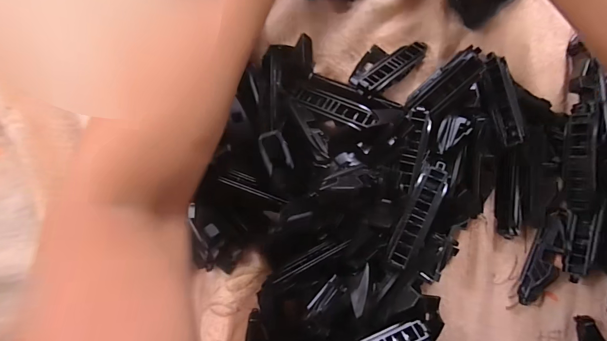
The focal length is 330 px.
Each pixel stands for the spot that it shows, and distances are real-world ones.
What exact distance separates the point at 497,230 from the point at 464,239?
2.8 centimetres

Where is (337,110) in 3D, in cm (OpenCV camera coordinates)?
(2.7, -4.7, 25.6)

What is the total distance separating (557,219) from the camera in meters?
0.27

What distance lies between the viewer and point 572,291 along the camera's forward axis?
0.28 m

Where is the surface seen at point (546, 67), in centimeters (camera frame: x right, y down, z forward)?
(21.0, -8.9, 28.1)

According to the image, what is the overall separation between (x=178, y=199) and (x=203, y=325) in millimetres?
138

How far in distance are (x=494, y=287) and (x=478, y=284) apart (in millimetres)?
18

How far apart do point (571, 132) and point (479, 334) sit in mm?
179

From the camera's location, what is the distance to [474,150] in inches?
10.06

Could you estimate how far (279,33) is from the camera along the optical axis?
281 mm

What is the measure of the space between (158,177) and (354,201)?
134 millimetres

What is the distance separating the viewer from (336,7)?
0.28 metres

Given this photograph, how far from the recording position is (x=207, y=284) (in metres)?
0.27

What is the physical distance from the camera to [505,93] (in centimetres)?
25.4

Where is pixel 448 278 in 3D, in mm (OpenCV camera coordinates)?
(123, 92, 276)

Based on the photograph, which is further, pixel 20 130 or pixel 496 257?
pixel 496 257

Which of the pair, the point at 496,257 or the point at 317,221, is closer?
the point at 317,221

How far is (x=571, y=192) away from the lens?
26.5 cm

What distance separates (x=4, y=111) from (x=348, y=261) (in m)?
0.28

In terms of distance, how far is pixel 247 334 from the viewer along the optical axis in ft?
0.87

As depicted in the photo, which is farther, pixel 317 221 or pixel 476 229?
pixel 476 229
